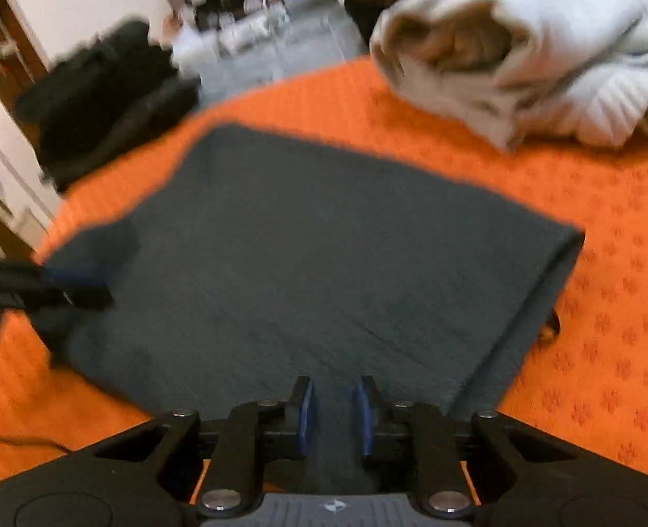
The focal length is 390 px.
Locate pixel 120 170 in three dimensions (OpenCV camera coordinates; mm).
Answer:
(-308, -146, 522)

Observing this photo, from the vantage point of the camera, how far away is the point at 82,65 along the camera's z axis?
1.397 feet

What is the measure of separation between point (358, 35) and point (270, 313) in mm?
607

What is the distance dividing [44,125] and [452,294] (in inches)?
24.62

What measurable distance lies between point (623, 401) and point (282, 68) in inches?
24.99

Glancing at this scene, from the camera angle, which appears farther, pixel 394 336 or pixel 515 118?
pixel 515 118

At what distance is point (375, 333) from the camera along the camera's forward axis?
170 mm

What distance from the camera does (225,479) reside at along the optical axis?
0.06 metres

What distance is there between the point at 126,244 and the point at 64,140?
0.37 m

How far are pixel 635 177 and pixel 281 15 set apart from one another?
0.87m

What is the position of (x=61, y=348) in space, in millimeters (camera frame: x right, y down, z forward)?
(-215, 64, 259)

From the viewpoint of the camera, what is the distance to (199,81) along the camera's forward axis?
0.65m

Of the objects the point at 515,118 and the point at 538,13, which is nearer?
the point at 538,13

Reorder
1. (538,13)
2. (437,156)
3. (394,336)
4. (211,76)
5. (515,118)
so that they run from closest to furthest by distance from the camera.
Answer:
(394,336) < (538,13) < (515,118) < (437,156) < (211,76)

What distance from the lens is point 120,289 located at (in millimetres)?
270

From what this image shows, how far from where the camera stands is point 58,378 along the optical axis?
274 millimetres

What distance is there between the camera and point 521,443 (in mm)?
73

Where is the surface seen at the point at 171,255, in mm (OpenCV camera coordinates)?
(-112, -7, 271)

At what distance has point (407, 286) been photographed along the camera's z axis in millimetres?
179

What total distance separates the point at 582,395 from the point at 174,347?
0.22m

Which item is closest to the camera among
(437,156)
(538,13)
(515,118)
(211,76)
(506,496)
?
(506,496)

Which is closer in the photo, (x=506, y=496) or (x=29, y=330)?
(x=506, y=496)

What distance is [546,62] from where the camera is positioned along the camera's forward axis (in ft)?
0.71
